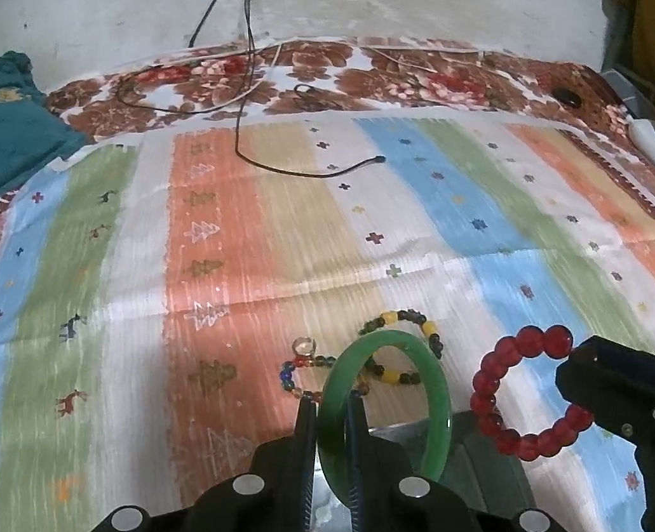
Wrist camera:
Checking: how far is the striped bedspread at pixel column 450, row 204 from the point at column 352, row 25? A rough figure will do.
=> About 0.69 m apart.
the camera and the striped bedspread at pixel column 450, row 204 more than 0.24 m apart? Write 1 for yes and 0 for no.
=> 1
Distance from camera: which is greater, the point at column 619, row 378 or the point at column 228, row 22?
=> The farther one is the point at column 228, row 22.
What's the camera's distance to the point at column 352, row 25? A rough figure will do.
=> It's 0.90 m away.
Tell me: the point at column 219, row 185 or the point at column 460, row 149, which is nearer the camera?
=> Going with the point at column 219, row 185.
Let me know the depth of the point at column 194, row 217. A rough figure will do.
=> Estimated at 0.46 m.
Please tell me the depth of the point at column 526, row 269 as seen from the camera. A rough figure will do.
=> Estimated at 0.42 m.
